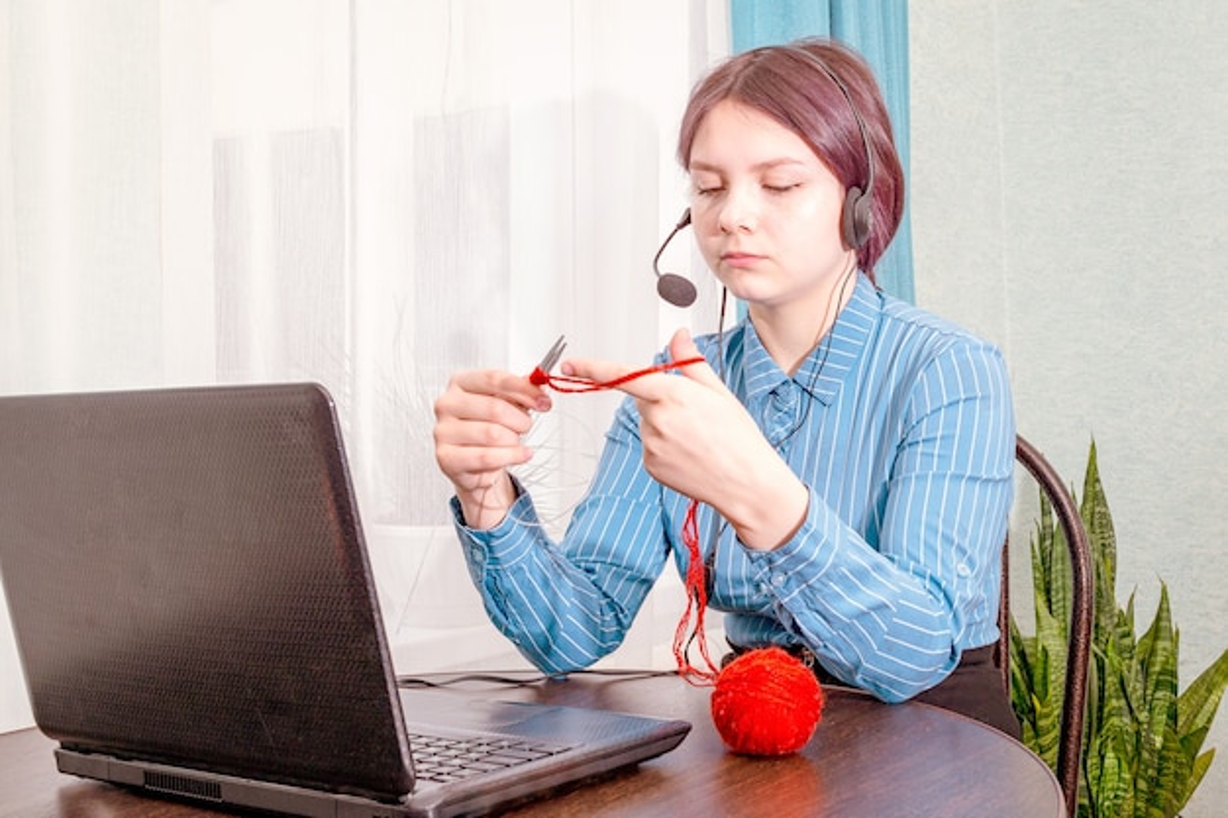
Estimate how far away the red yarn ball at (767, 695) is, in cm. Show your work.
Endpoints: (710, 702), (824, 702)
Actual size ≈ 7.5 cm
Size in the image = 824 - 710 = 114 px
Focal length ≈ 1420 px
Depth = focal length * actual size / size in the image = 1420 * 7.5 / 114 = 93.4 cm
